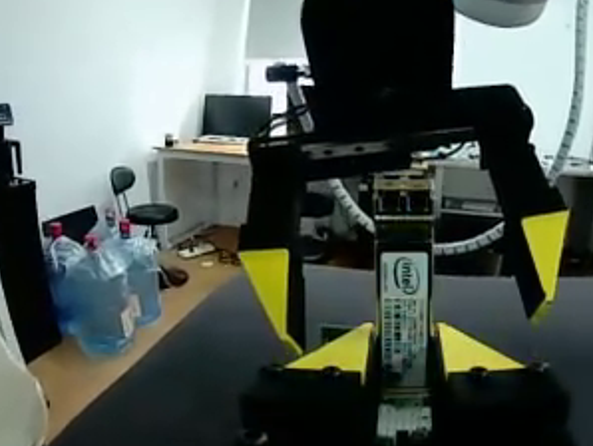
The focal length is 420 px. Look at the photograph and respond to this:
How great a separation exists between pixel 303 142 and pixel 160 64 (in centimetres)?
286.0

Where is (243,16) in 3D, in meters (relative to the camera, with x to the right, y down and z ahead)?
(-0.501, -1.631, 3.108)

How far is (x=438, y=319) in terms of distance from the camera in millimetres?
500

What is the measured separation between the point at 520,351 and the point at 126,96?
103.12 inches

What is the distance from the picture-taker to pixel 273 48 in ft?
10.212

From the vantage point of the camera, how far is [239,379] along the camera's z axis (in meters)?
0.396

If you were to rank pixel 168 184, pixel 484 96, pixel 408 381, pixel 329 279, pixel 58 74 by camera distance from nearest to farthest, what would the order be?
pixel 408 381
pixel 484 96
pixel 329 279
pixel 58 74
pixel 168 184

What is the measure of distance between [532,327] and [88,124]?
2.410m

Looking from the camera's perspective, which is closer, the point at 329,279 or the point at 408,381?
the point at 408,381

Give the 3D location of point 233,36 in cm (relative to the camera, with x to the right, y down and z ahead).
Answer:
(-57.3, -147.7, 317.1)

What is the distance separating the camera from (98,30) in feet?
6.845

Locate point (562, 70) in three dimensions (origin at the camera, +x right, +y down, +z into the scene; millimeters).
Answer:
(1835, -1061, 2365)

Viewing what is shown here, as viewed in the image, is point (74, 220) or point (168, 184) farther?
point (168, 184)

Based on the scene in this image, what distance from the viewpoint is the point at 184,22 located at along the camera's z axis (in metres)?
2.803

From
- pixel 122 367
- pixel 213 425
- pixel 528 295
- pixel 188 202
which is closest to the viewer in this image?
pixel 528 295

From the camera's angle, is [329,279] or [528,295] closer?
[528,295]

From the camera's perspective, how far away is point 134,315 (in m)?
1.815

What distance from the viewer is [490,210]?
2.488m

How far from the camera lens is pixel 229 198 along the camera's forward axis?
11.417ft

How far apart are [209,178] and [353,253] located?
1.415m

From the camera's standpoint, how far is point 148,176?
279.0cm

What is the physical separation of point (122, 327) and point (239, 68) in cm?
229.0

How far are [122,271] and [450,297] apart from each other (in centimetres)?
149.3
